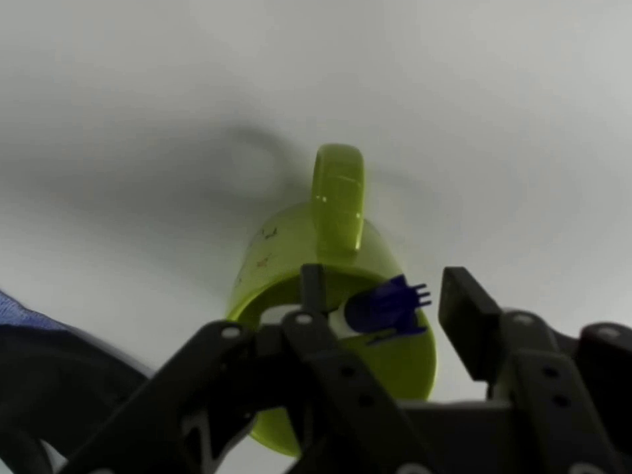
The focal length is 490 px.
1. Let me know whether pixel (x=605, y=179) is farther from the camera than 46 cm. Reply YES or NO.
NO
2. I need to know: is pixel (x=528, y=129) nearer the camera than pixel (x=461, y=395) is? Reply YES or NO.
YES
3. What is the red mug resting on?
The mug is yellow-green, on a white surface.
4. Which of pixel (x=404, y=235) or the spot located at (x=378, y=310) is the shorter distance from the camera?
the spot located at (x=378, y=310)
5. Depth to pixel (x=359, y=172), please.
18.9 cm
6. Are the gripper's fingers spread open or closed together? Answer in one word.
Open
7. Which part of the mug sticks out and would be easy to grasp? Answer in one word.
Handle
